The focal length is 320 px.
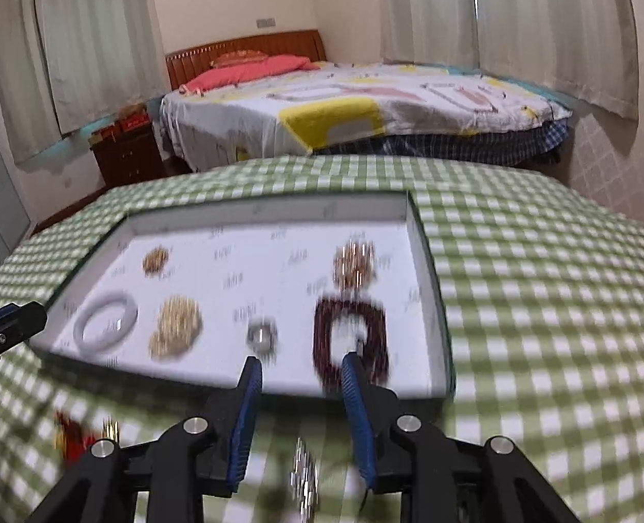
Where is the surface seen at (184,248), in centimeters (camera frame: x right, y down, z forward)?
(-14.5, -1.6, 31.0)

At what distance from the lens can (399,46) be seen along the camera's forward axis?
1676 mm

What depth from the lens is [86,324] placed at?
22.8 centimetres

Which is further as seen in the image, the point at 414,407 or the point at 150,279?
the point at 150,279

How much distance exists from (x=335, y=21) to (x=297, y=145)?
2.45m

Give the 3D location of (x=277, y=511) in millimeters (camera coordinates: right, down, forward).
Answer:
(-19, 121, 116)

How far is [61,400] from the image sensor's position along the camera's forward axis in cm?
16.5

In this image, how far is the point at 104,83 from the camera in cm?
160.4

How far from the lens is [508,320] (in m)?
0.20

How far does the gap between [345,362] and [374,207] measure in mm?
210

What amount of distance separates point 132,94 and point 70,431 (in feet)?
8.11

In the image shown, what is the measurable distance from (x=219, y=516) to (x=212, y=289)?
0.591ft

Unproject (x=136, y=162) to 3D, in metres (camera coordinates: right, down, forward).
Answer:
(-1.263, -0.717, 1.830)

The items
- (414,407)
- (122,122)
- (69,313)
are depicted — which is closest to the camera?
(414,407)

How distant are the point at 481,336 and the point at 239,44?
2.73 meters

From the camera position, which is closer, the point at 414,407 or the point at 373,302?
the point at 414,407

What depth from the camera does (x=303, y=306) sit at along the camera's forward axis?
8.96 inches

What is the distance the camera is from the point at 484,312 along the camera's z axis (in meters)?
0.21

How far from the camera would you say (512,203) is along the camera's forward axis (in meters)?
0.33

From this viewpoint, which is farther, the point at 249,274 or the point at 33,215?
the point at 33,215

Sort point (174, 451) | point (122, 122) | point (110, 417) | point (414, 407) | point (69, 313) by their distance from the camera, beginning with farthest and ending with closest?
point (122, 122)
point (69, 313)
point (110, 417)
point (414, 407)
point (174, 451)

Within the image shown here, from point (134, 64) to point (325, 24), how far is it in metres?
1.64

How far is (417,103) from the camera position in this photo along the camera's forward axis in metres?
0.65
